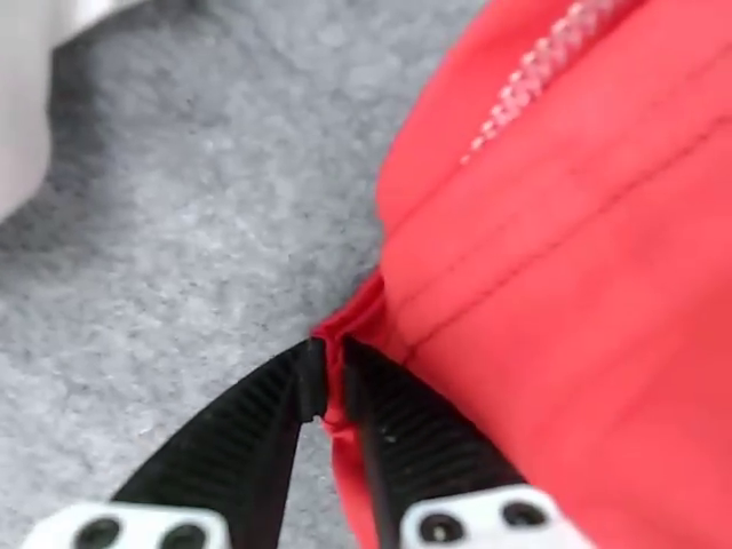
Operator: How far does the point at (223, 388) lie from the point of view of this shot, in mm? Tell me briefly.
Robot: Measured from the camera, the point at (223, 388) is 122mm away.
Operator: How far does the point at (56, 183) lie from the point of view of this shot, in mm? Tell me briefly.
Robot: Measured from the camera, the point at (56, 183) is 93mm away.
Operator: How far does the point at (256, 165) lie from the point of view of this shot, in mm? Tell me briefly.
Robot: Measured from the camera, the point at (256, 165) is 88mm away.
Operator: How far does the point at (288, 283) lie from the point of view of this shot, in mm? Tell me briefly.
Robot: Measured from the camera, the point at (288, 283) is 102mm away.
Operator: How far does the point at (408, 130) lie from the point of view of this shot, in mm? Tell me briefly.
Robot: Measured from the camera, the point at (408, 130) is 83mm away.
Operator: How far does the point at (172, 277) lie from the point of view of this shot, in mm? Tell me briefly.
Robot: Measured from the camera, the point at (172, 277) is 104mm away.
